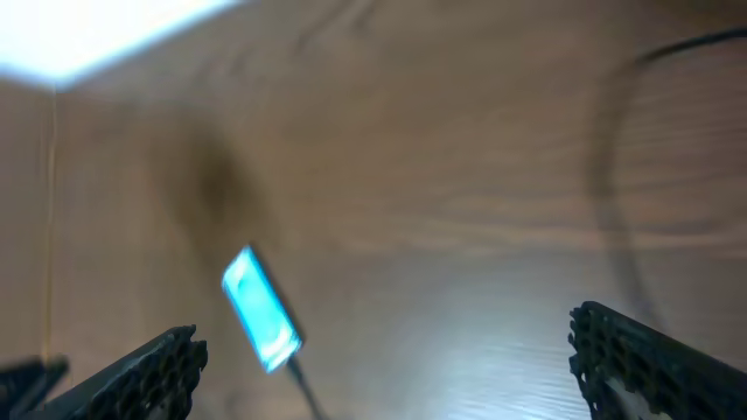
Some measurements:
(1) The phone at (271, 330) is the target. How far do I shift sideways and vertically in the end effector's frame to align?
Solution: left: 12.2 cm / down: 25.5 cm
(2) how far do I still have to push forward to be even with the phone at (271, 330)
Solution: around 28.3 cm
